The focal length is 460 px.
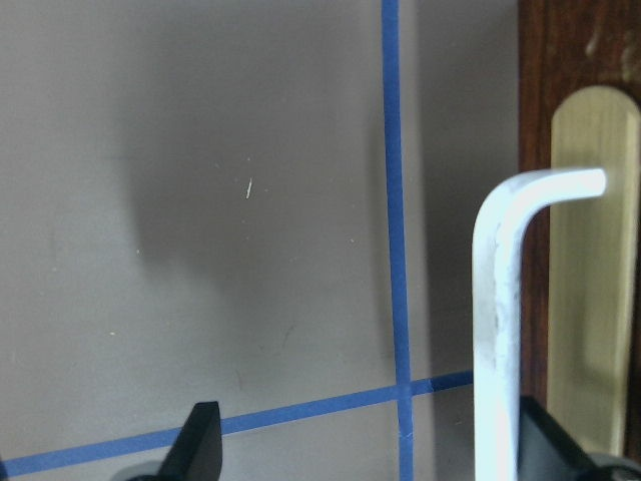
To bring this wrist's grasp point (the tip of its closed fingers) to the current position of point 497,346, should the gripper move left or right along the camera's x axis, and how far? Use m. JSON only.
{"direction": "right", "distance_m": 0.041}

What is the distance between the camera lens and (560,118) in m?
0.160

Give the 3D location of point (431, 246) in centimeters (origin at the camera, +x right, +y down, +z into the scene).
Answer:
(6.6, 0.2, 28.5)

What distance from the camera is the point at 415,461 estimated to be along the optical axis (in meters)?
0.309

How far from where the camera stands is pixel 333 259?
27.0cm

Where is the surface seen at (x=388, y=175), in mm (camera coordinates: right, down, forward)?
(38, -39, 271)

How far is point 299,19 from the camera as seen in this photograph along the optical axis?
0.799ft

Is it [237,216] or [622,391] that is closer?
[622,391]

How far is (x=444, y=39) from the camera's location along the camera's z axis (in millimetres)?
266

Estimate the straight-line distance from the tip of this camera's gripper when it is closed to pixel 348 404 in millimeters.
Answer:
135

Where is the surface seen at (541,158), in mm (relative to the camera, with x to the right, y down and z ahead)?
(87, -33, 184)

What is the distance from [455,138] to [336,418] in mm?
185

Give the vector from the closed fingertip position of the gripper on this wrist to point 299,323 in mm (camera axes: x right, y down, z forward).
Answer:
(-26, -10, 111)

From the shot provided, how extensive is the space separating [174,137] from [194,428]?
15.7 centimetres

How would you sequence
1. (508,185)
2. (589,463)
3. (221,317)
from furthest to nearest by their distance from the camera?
(221,317) > (508,185) > (589,463)

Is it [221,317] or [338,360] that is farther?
[338,360]

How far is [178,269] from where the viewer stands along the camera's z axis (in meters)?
0.249

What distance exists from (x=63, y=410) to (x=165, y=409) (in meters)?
0.052

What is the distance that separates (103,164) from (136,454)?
6.29 inches

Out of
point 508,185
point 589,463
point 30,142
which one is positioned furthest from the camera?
point 30,142

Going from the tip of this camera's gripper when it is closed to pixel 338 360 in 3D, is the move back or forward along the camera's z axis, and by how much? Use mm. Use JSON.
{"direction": "forward", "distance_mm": 121}

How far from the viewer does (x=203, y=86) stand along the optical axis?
23.7 cm

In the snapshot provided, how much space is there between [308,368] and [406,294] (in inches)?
2.92

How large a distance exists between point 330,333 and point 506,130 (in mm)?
164

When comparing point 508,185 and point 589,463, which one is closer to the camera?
point 589,463

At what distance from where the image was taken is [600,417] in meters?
0.153

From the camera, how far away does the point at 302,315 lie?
0.888 feet
